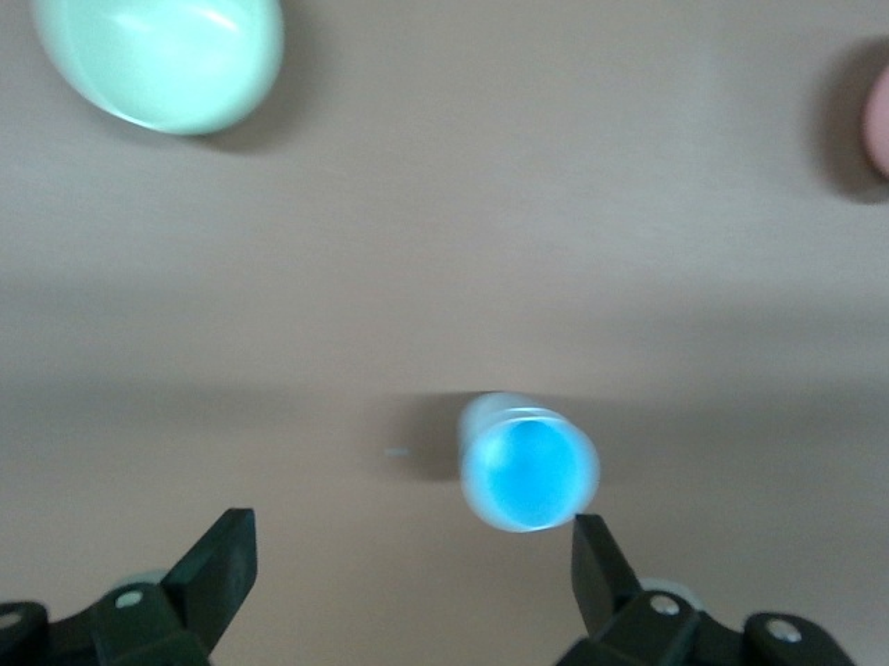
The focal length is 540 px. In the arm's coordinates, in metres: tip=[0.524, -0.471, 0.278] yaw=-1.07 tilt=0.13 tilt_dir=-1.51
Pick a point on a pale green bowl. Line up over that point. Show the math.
Pale green bowl: at (171, 65)
Spot straight below the gripper: (395, 366)
Offset right in the picture ≈ -0.151 m
Offset up in the picture ≈ 0.225 m
Picture right, in the arm's axes = (cos(yaw), sin(yaw)) = (cos(-1.07), sin(-1.07)) = (0.480, -0.877)
Picture up, in the arm's axes = (-sin(yaw), cos(yaw)) = (0.877, 0.480)
Move = offset right · picture right + offset up · picture up = -0.151 · (0.480, -0.877) + 0.225 · (0.877, 0.480) = (0.125, 0.240) m
Goal = tip + move = (0.524, -0.471) + (0.125, 0.240) = (0.649, -0.231) m
Distance to move = √(0.125² + 0.240²) = 0.271 m
Lined up already (within 0.02 m)? 0.271 ≥ 0.02, so no
